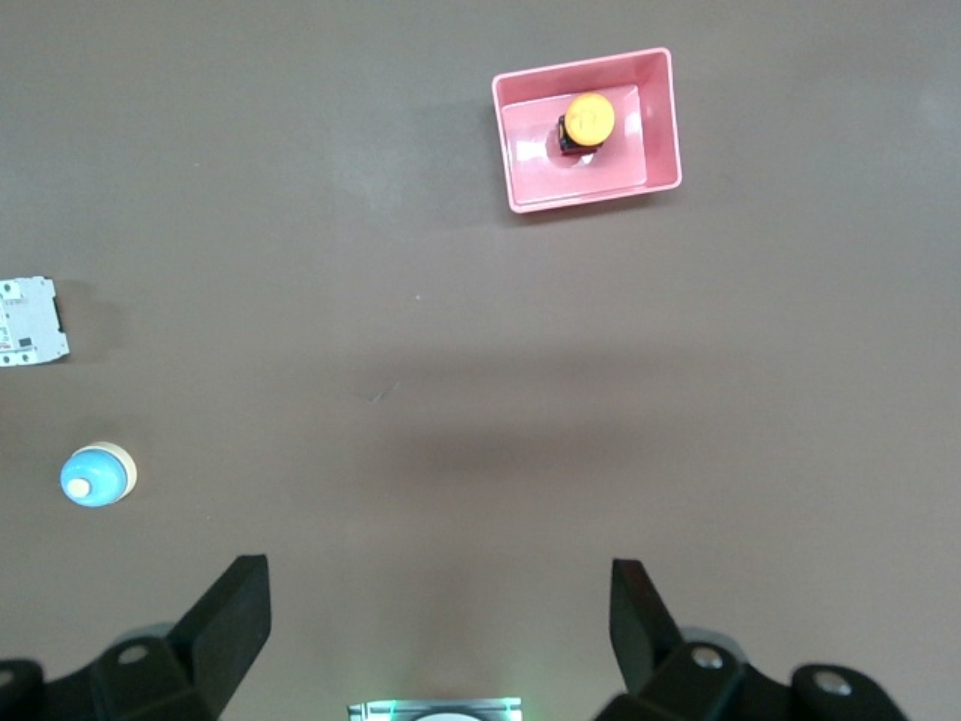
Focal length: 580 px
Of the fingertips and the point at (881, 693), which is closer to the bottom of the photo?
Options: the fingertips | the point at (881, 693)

the point at (881, 693)

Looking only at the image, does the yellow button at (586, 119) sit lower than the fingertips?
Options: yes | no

no

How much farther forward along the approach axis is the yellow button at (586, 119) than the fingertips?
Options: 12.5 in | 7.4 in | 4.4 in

12.5 in

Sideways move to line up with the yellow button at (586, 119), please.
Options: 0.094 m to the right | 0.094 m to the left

0.094 m to the right

